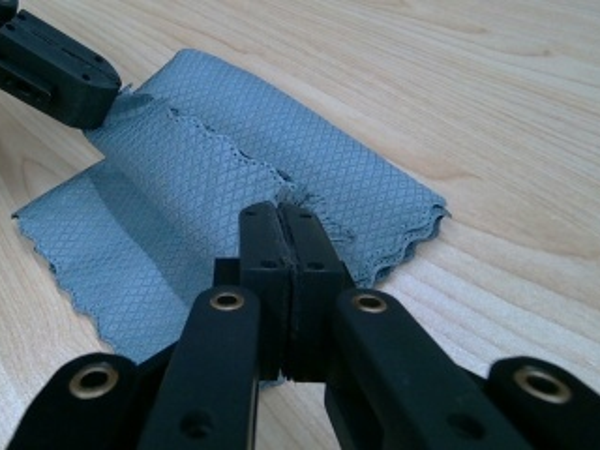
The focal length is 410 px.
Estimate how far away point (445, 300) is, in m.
0.132
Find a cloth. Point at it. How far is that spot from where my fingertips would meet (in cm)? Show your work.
Where the fingertips would meet: at (273, 248), depth ≈ 11.2 cm
Cloth: at (212, 145), depth ≈ 11.9 cm
Forward = object depth - fingertip depth = 11.9 - 11.2 = 0.7 cm
Right of the fingertips ≈ -1.7 cm
Down from the fingertips ≈ -3.0 cm
Straight-line distance = √(forward² + right² + down²) = √(0.7² + (-1.7)² + (-3.0)²) = 3.5 cm
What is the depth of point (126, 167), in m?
0.147
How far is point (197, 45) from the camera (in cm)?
23.7
